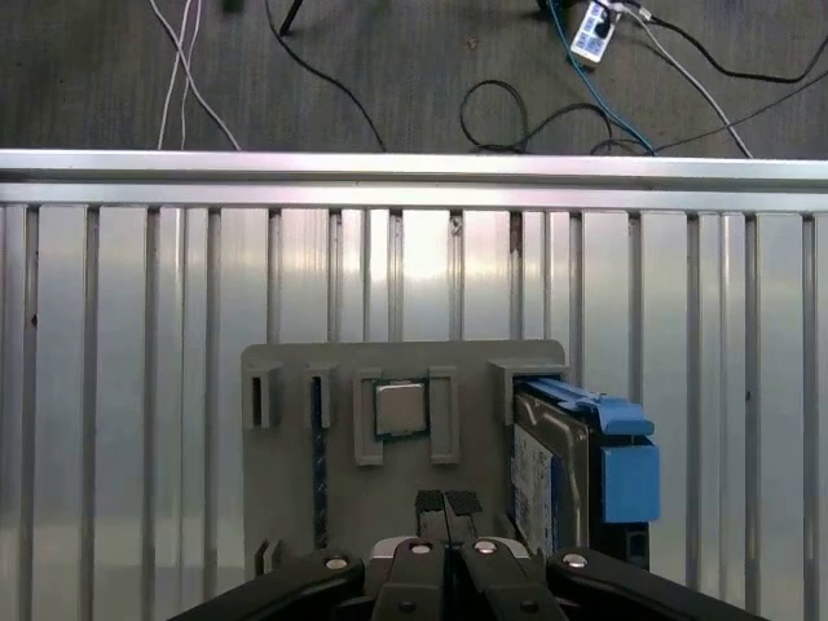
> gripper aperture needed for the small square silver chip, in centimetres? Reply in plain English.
The true width of the small square silver chip is 3.1 centimetres.
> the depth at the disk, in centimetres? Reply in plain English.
The photo places the disk at a depth of 23.6 centimetres.
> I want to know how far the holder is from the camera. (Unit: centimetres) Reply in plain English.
The distance from the camera to the holder is 32.5 centimetres.
